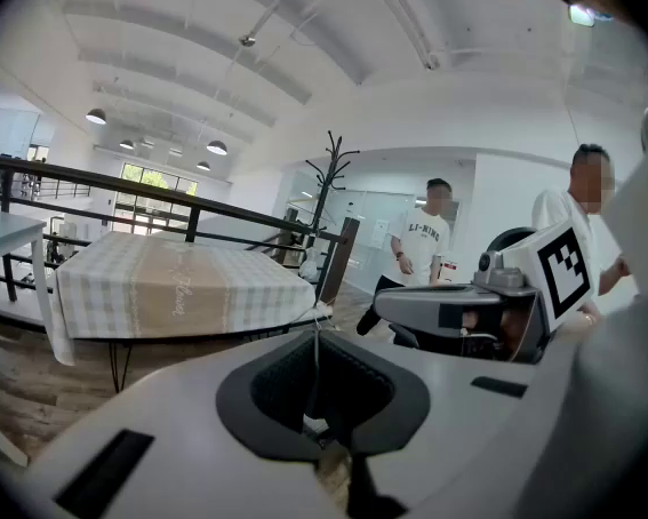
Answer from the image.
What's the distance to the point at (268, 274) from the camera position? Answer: Approximately 2.6 feet.
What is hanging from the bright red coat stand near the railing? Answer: The coat stand near the railing is dark, not bright red.
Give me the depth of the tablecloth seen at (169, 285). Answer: Approximately 1.4 feet.
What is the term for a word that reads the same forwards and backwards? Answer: A palindrome
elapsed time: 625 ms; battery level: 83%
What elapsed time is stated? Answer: 625 ms
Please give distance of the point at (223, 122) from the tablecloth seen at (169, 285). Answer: Approximately 16.0 feet.
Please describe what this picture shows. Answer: A wide-angle view of a bright indoor space shows a cloth-covered table beside a railing, two people in white tops, and gripper equipment in the foreground.
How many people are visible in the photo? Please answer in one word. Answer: Two
